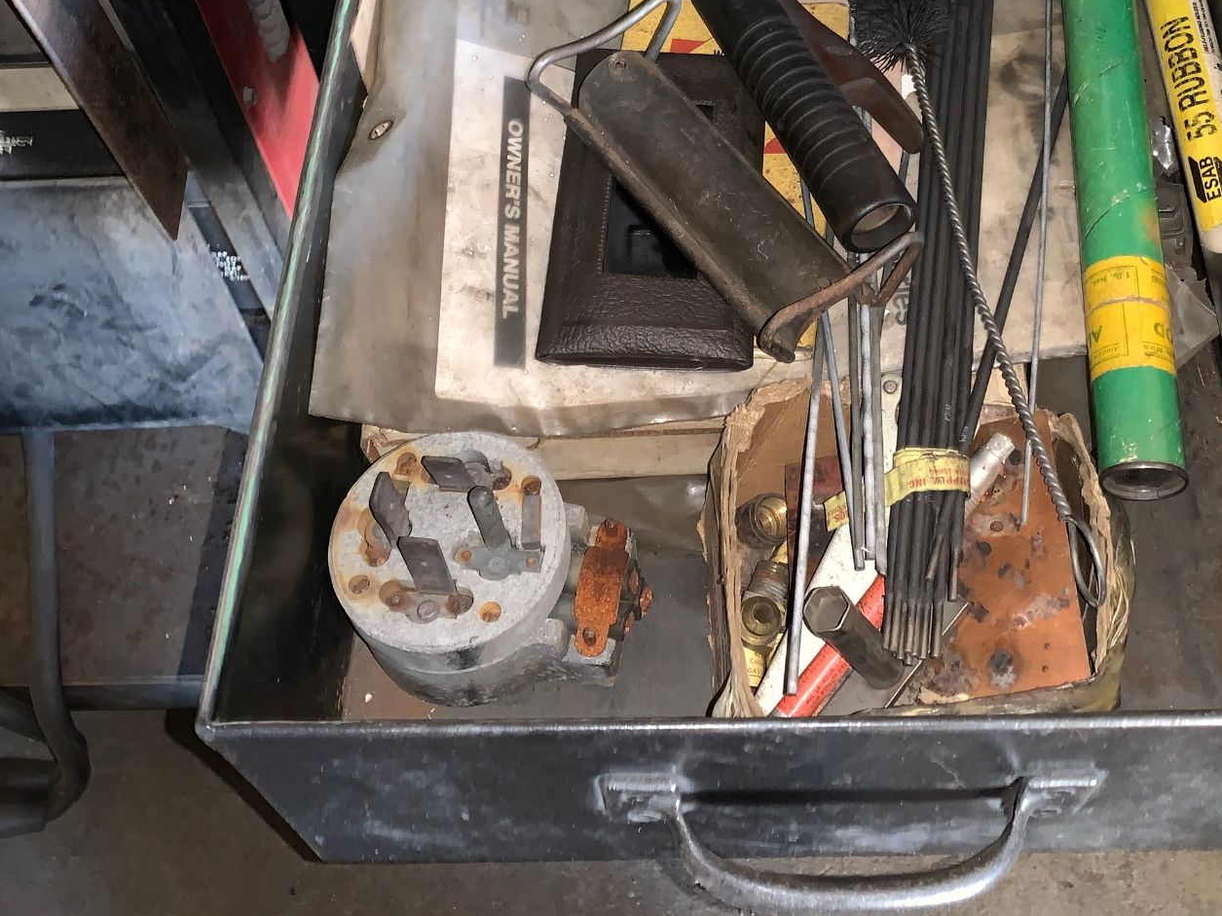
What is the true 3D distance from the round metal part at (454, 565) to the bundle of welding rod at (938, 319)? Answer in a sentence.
The round metal part at (454, 565) and the bundle of welding rod at (938, 319) are 223mm apart.

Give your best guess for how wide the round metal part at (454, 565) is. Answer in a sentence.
For the round metal part at (454, 565), the width is 95mm.

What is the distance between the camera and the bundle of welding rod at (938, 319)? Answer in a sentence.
The camera sees the bundle of welding rod at (938, 319) at a depth of 784mm.

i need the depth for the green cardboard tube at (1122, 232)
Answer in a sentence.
The green cardboard tube at (1122, 232) is at a depth of 798mm.

